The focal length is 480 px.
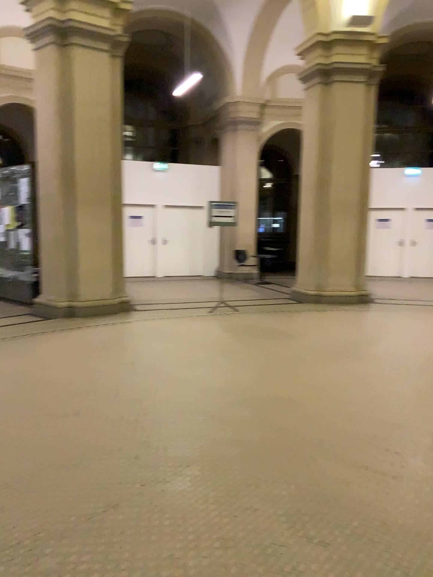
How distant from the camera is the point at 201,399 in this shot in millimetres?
3838

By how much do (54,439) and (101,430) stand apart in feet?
1.00

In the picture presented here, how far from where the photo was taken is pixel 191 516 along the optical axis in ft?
7.46

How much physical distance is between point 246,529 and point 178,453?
0.81 meters

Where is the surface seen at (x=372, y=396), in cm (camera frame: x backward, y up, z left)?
(-396, -95, -130)

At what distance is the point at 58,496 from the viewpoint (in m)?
2.42

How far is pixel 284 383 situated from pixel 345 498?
5.94 feet

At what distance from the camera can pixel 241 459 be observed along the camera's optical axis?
283 cm

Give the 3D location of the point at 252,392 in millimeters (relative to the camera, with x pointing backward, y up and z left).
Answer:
(-4012, -924, -310)

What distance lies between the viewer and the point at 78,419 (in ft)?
11.1

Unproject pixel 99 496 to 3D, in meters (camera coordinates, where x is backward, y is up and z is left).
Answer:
(-2.43, -1.09, 0.59)

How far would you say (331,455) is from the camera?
2.91 metres

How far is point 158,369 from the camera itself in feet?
15.1

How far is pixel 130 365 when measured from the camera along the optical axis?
470cm

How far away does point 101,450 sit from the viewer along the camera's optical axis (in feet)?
9.57

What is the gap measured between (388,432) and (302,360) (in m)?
1.69
